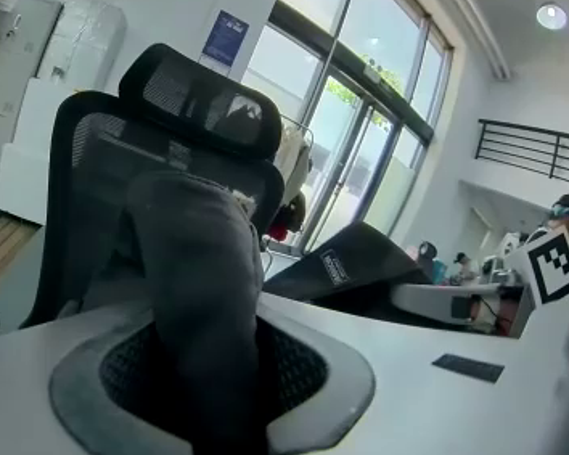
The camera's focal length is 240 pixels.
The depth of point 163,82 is 365 millimeters.
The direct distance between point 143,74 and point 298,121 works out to 2638 millimeters.
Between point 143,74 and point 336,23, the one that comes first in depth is point 143,74.
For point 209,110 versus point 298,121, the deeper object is point 298,121.
